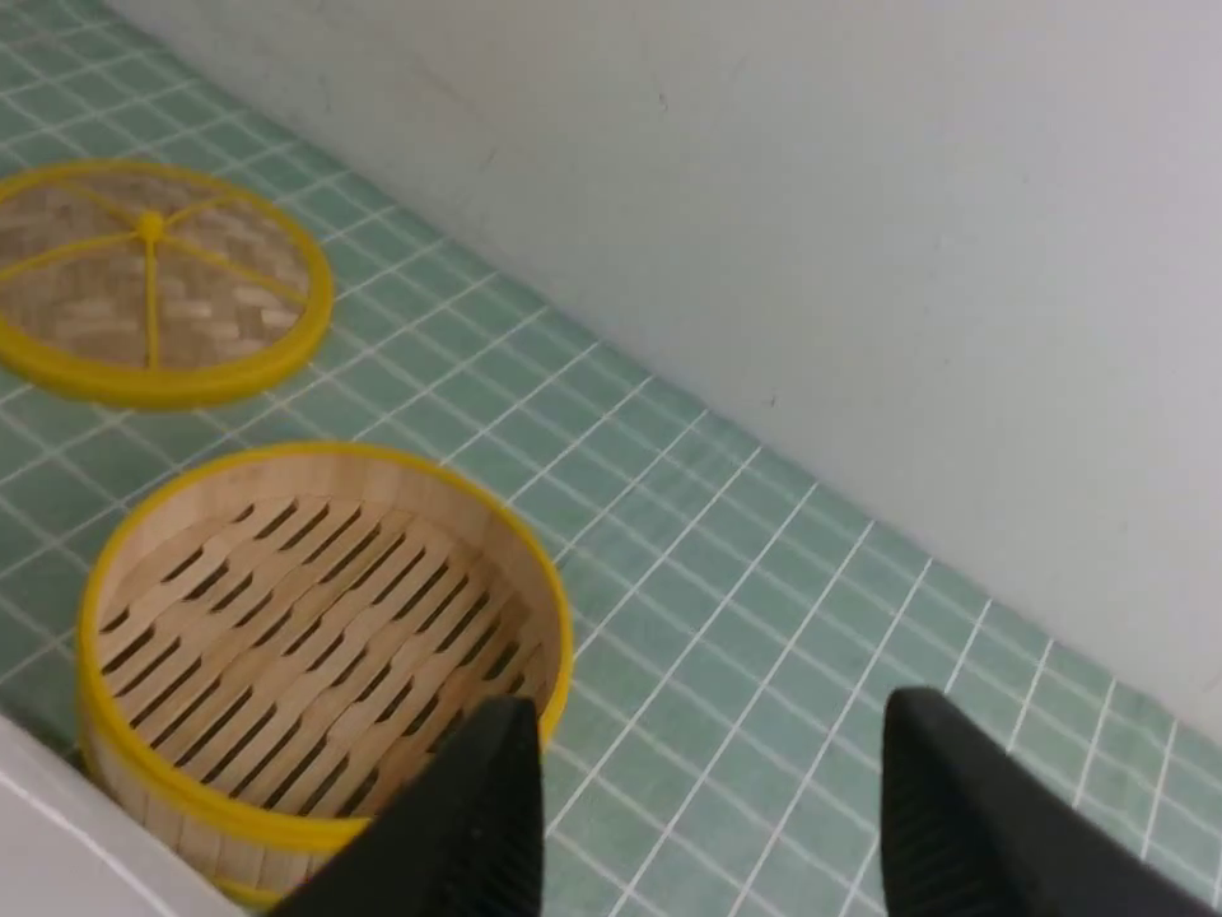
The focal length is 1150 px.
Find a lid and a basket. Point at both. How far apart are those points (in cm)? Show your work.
Lid: pixel (138, 282), depth ≈ 71.2 cm
Basket: pixel (325, 596), depth ≈ 60.0 cm
Gap in the image plane ≈ 23.4 cm
Depth gap = 71.2 - 60.0 = 11.2 cm
Straight-line distance = sqrt(gap in the image plane^2 + depth gap^2) = sqrt(23.4^2 + 11.2^2) = 25.9 cm
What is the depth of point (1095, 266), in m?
0.66
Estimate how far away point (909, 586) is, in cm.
79.5
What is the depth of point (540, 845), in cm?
11.3
